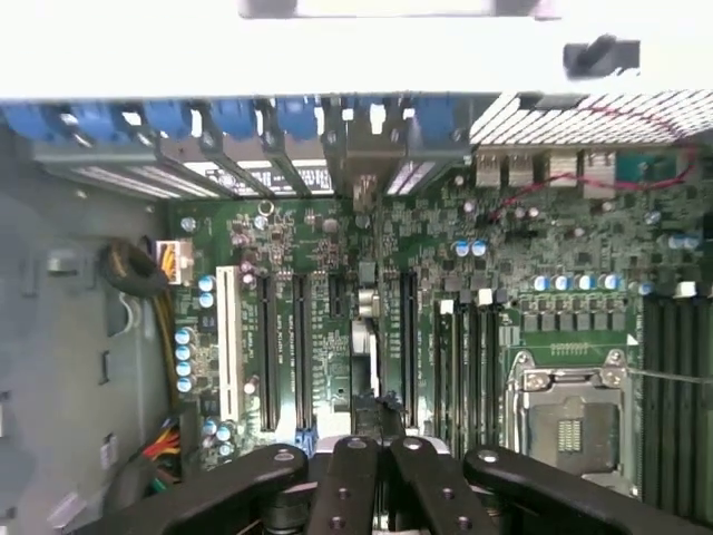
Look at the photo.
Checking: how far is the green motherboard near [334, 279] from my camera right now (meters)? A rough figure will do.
Around 0.25 meters.
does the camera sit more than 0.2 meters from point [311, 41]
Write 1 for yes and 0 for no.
0
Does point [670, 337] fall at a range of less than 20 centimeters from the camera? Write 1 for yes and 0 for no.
0
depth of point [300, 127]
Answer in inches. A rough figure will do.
Around 5 inches.
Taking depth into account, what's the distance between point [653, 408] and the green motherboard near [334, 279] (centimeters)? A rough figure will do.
Around 21 centimeters.
